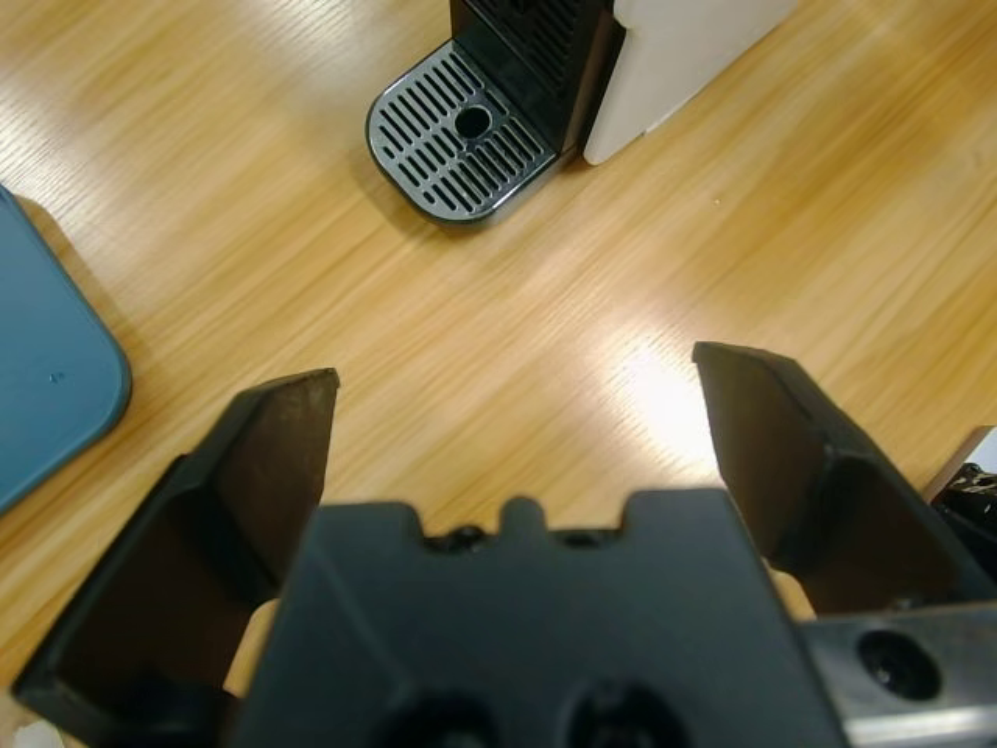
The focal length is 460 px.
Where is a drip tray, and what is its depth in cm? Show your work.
Position in the image: (452, 141)
Edge pixels: (398, 81), (506, 203)
Size in the image = √((506 - 398)² + (203 - 81)²) = 163 px
True size ≈ 8.6 cm
Distance = focal length × true size / size in the image = 460 × 8.6 / 163 = 24.3 cm
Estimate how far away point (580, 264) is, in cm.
26.7
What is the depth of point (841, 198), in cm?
28.2
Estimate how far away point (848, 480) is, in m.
0.074
